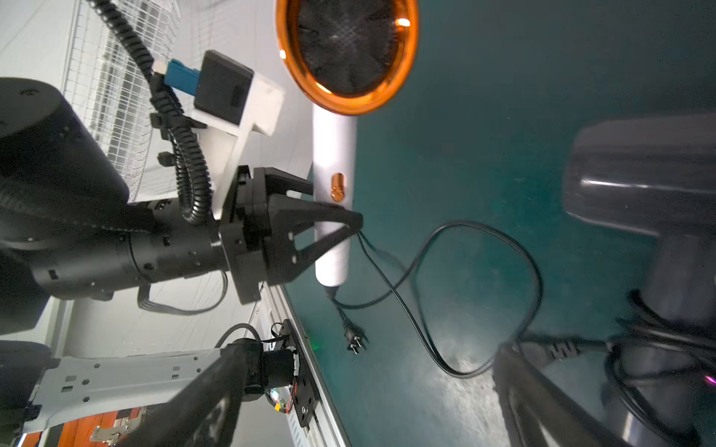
Input: which way to nudge the arm for the white hair dryer located at (335, 155), left or right
Output: left
Input: the depth at the white hair dryer located at (335, 155)? Give it in inches. Digits only.
Output: 7.7
